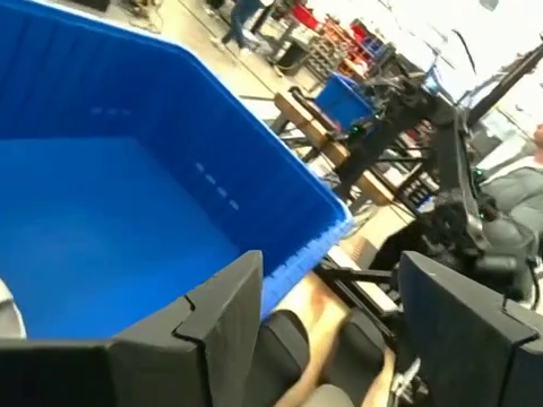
Need depth of the spot at 160,320 from the camera. Tell me briefly. The spot at 160,320 sits about 6.8 centimeters away.
Please tell me the depth of the spot at 328,231 as seen from the camera. Tell me briefly. I'd say 52.0 centimeters.
So how far away from us is the spot at 144,115 in this picture? Tell me briefly. 70.1 centimeters, roughly.
Taking 130 centimeters as the threshold, is the spot at 301,185 beyond it from the camera? No.
Which one is more distant from the lens: the spot at 42,35 or the spot at 230,247? Tell me briefly. Probably the spot at 230,247.
Check: the spot at 449,136 nearer than 40 centimeters to camera? No.
what's the real distance the spot at 42,35 to the spot at 449,136
Tell me briefly. It's about 61.8 centimeters.
